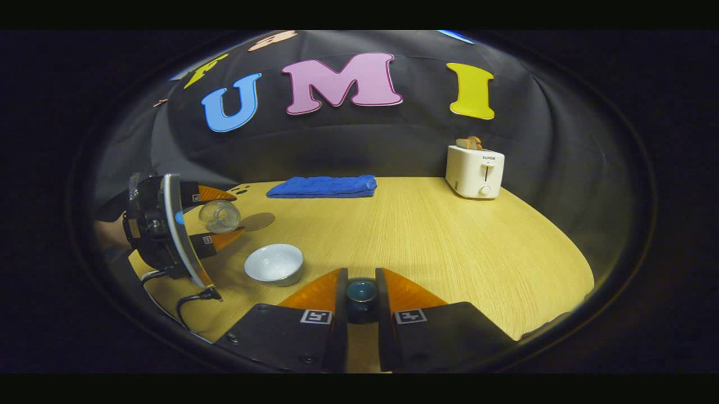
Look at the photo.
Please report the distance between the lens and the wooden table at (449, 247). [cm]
That's 28.7 cm.
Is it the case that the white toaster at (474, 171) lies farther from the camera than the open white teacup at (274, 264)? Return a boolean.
True
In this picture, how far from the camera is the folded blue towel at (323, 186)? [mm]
579 mm from the camera.
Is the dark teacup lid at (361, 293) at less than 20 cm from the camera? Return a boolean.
True
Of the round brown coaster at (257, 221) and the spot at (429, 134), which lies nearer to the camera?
The round brown coaster at (257, 221) is closest.
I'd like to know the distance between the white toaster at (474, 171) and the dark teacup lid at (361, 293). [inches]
18.5 in or so.
